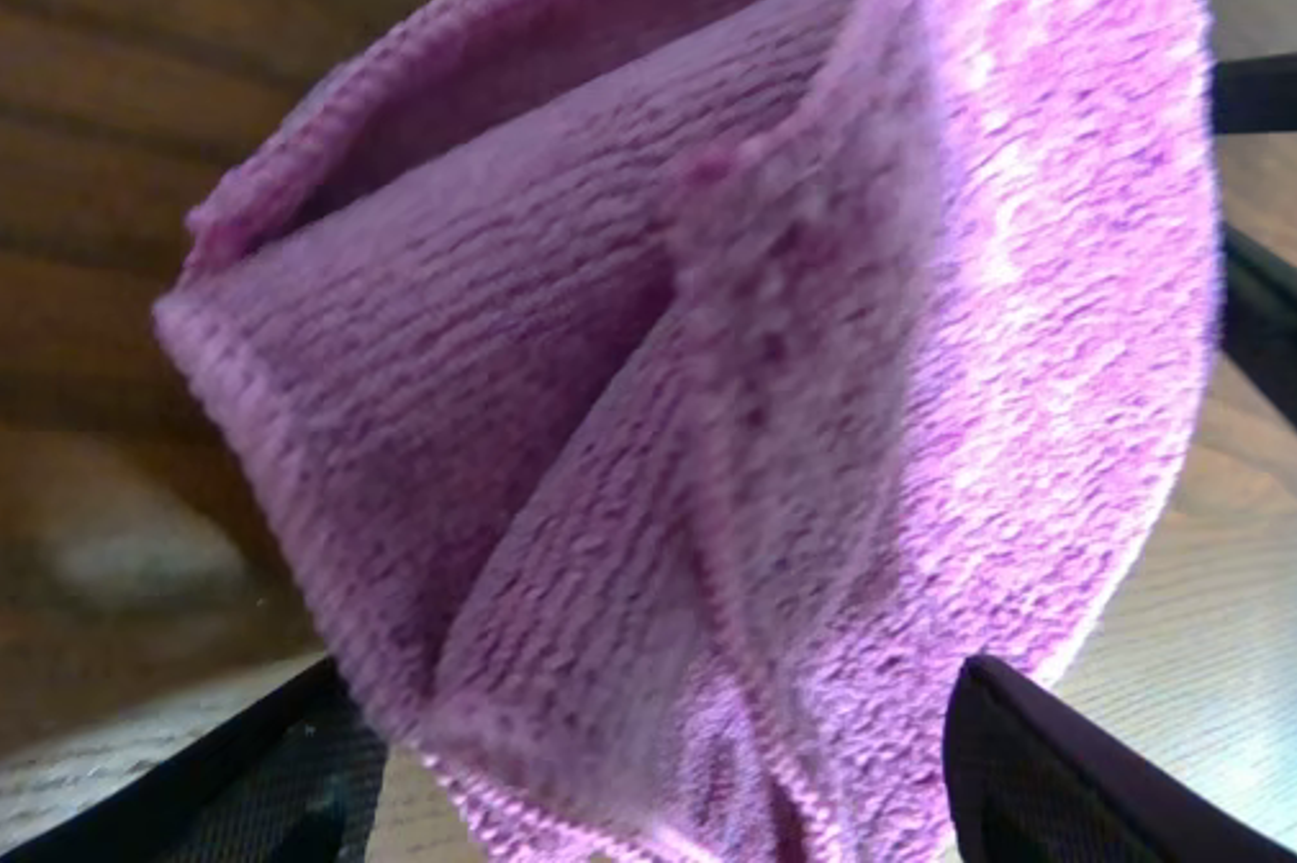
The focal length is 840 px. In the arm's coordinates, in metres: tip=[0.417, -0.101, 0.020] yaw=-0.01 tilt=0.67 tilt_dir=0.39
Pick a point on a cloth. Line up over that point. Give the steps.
Cloth: at (684, 319)
Spot straight below the gripper: (650, 697)
Gap right in the picture: about -0.003 m
Gap up in the picture: about 0.044 m
Picture right, in the arm's axes = (cos(yaw), sin(yaw)) = (cos(-0.01), sin(-0.01)) = (1.000, -0.010)
Picture up, in the arm's axes = (-sin(yaw), cos(yaw)) = (0.010, 1.000)
Move = gap right * picture right + gap up * picture up = -0.003 * (1.000, -0.010) + 0.044 * (0.010, 1.000) = (-0.003, 0.044) m
Goal = tip + move = (0.417, -0.101) + (-0.003, 0.044) = (0.414, -0.057) m
Length of the move = sqrt((-0.003)^2 + 0.044^2) = 0.044 m
Lined up to begin with (within 0.02 m)? 0.044 >= 0.02, so no
